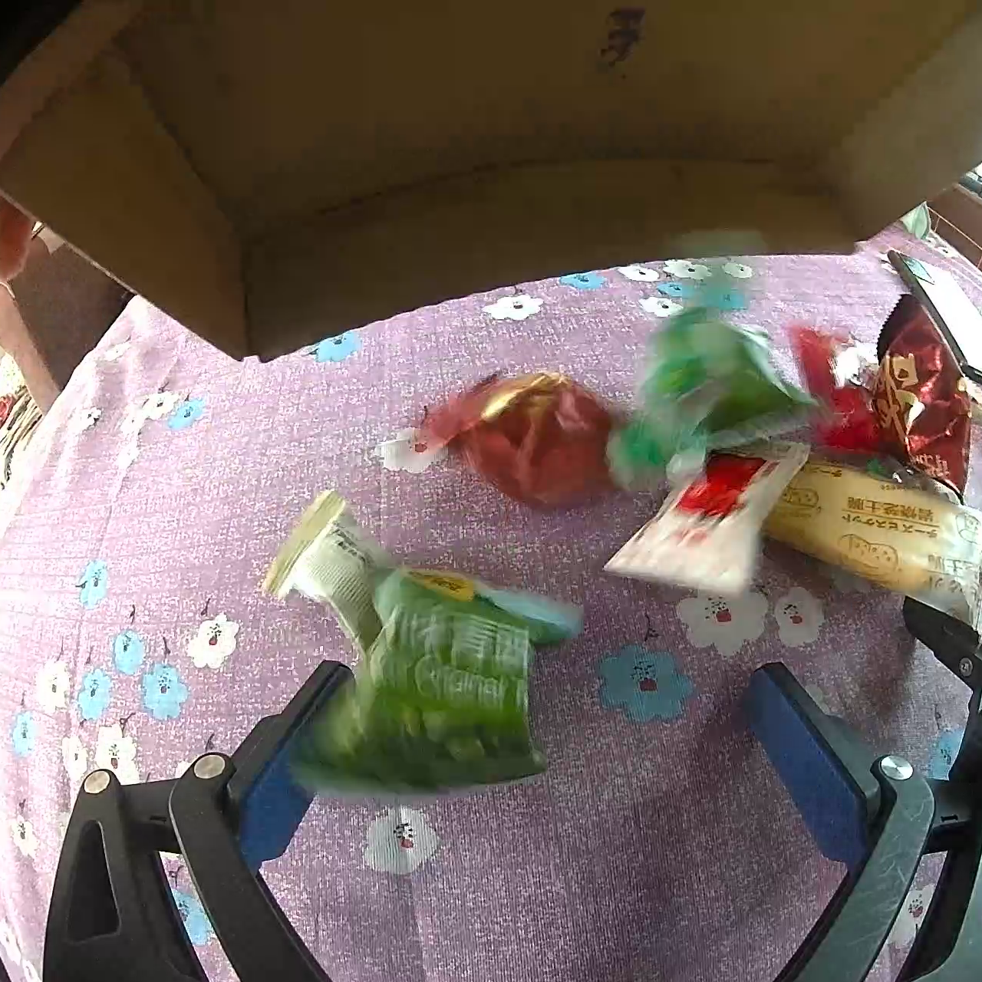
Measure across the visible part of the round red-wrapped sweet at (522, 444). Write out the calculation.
Physical size ≈ 4.1 cm
Opposite edges: (499, 491), (559, 373)
Apparent size = √((559 − 499)² + (491 − 373)²) = 132 px
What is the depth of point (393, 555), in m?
0.134
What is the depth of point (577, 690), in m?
0.113
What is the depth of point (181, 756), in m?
0.094
